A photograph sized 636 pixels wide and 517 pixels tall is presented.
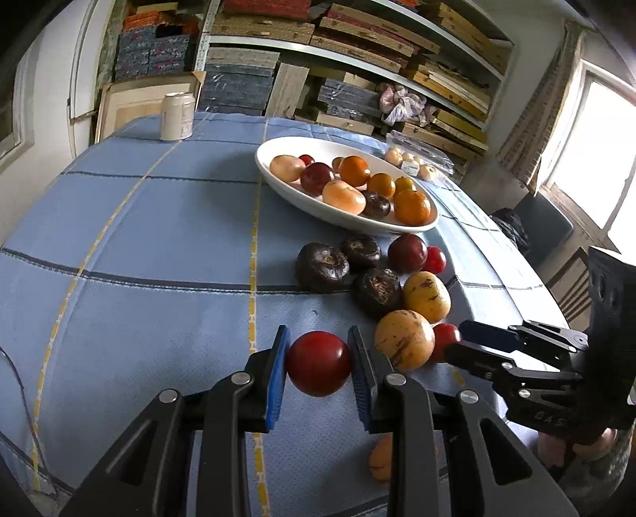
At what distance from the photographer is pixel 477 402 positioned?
0.201ft

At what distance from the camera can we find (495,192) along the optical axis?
4.399ft

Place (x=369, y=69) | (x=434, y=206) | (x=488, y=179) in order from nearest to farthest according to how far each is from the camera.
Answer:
(x=434, y=206) → (x=369, y=69) → (x=488, y=179)

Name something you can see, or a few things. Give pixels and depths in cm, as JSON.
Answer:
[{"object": "blue tablecloth", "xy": [159, 239], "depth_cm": 18.6}]

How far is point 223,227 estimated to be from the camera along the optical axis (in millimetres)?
219

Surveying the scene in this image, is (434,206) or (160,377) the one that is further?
(434,206)

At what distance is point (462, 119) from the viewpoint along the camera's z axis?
1255mm

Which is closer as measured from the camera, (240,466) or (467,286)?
(240,466)

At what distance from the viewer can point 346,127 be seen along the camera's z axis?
1273 millimetres

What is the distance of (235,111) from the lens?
1.12 metres

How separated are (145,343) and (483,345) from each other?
256mm

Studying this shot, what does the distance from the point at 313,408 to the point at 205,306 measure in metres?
0.10

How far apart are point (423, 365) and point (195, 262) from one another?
0.20 m

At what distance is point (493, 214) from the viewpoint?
1.23 meters

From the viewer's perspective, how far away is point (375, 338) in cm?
16.5

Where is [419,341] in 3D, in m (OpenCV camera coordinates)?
(0.065, 0.046, 0.146)

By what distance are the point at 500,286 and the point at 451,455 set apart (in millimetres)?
333

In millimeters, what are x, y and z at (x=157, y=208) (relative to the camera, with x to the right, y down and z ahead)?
(-170, -65, 211)
